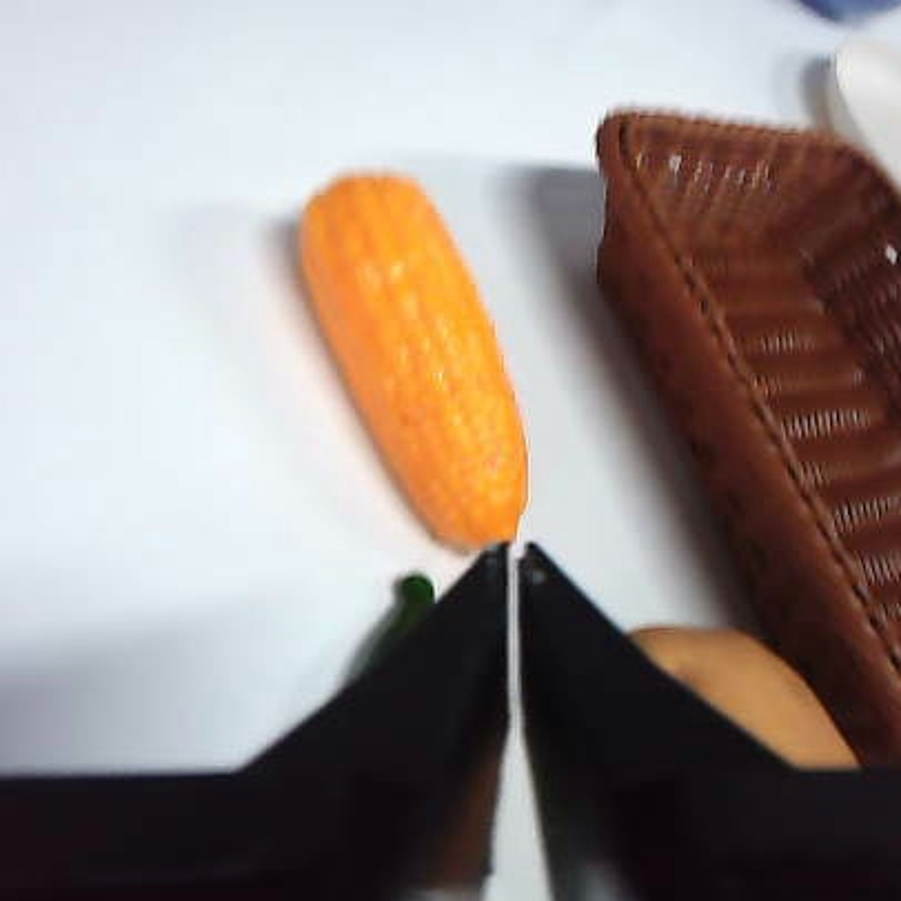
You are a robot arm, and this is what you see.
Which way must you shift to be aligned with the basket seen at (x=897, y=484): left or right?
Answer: right
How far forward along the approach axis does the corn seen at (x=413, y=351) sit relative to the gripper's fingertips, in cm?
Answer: 18.2
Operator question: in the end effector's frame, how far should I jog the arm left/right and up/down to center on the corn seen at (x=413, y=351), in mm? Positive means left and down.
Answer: 31, 32
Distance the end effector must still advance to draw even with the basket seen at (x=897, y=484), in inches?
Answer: 11.4
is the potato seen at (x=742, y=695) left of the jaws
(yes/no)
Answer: no
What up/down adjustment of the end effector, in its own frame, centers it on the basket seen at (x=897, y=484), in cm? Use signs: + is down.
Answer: 13.2
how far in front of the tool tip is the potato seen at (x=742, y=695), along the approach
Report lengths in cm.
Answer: 11.4
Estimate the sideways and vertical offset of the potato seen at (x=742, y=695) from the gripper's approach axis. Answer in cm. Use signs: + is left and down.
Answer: -6.3, 10.8
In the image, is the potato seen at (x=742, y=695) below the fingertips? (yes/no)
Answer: yes
